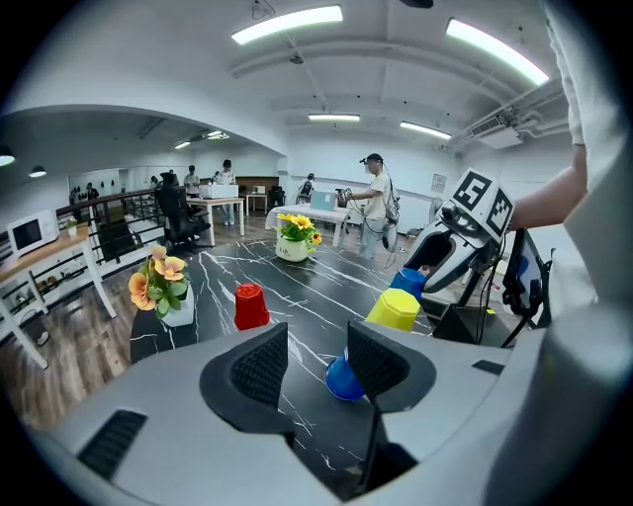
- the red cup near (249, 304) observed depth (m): 0.25
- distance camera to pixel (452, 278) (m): 0.17
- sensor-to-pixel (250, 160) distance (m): 4.68
